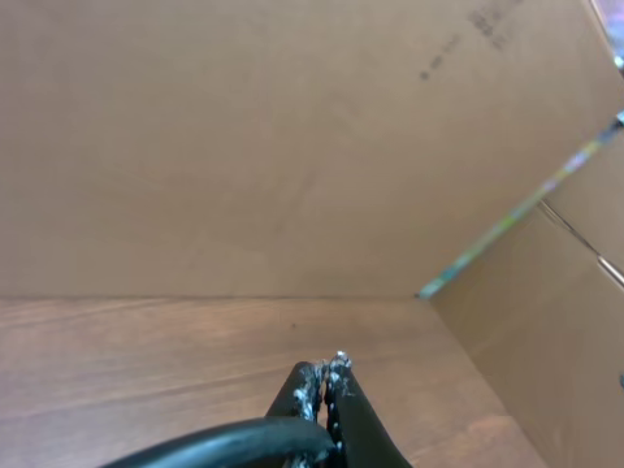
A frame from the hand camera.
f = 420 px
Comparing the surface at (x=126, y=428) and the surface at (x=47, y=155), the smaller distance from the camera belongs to the surface at (x=47, y=155).
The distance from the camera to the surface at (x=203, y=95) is 485 mm.
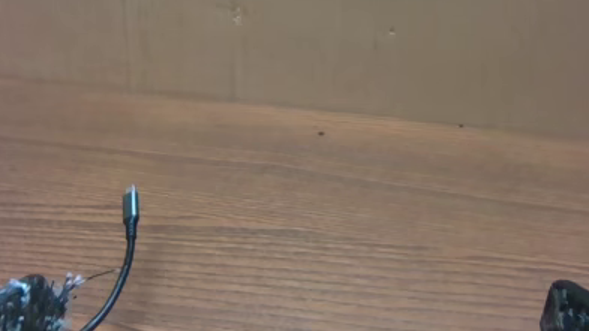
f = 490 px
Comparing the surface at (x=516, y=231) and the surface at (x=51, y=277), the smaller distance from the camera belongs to the surface at (x=51, y=277).
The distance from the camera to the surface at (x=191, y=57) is 631 mm.
